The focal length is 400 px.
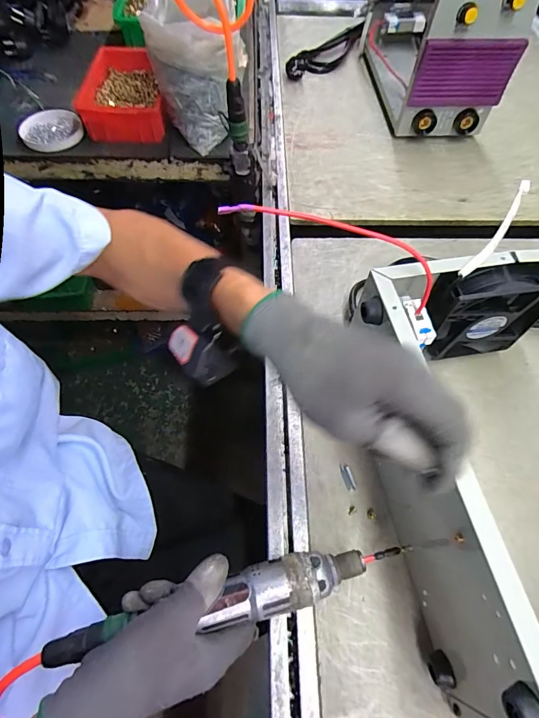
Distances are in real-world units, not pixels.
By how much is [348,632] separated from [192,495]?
235 mm

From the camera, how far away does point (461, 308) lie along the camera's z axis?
38.1cm

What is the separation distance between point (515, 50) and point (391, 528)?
695 millimetres

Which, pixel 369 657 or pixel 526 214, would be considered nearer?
pixel 369 657

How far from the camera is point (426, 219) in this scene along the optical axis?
619mm

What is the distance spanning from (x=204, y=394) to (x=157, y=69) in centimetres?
88.6

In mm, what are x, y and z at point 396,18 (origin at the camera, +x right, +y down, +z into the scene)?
(256, -691, 802)

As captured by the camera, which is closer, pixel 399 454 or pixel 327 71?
pixel 399 454

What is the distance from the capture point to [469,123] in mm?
682

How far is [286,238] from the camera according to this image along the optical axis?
0.590 metres

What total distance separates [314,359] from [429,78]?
0.622 metres

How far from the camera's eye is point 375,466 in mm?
417

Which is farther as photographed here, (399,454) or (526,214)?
(526,214)

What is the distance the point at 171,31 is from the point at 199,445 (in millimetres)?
976

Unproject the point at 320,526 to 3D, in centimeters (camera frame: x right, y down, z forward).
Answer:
(5.1, 16.6, 39.0)

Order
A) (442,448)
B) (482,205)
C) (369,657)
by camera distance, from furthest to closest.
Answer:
(482,205) → (369,657) → (442,448)

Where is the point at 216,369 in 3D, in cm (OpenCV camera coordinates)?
(-4.1, 0.8, 30.2)

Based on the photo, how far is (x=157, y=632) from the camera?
0.276 m

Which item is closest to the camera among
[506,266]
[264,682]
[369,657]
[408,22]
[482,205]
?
[369,657]

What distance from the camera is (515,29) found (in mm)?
567

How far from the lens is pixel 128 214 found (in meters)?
0.366

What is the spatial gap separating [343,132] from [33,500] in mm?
734

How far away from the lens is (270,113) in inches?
29.54
